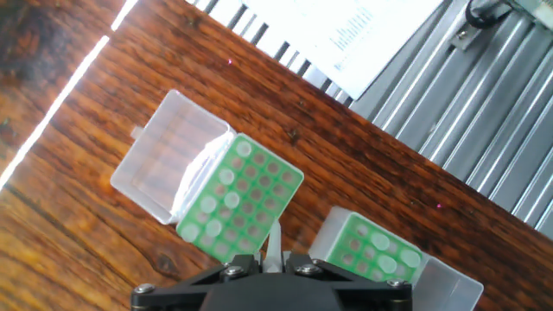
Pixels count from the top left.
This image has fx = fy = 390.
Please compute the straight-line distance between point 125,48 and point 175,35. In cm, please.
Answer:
7.2 centimeters.
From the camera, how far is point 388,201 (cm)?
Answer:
54.9 centimeters.
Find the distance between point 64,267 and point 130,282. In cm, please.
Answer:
9.1 centimeters.
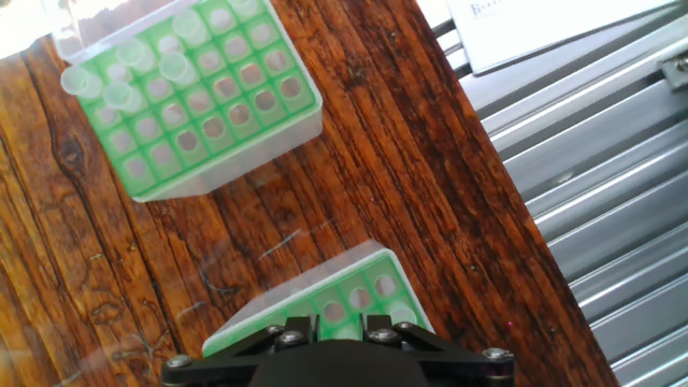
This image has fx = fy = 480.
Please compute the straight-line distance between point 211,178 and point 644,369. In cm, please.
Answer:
39.2 centimeters.
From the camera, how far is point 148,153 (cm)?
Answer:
27.8 centimeters.
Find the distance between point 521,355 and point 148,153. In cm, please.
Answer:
33.5 centimeters.
